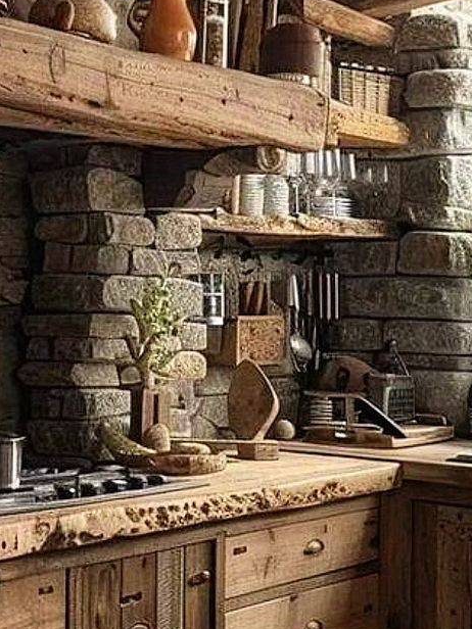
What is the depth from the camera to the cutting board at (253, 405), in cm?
388.2
